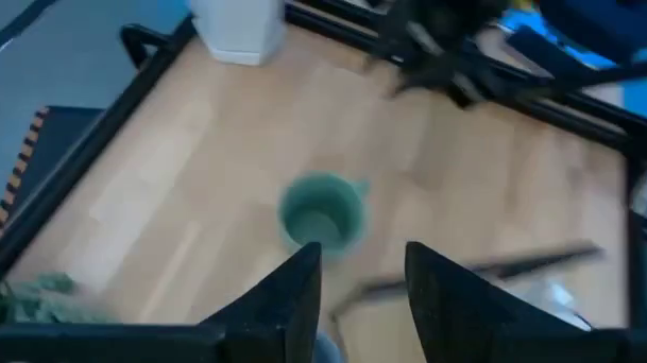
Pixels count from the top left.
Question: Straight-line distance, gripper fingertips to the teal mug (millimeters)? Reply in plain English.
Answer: approx 326 mm

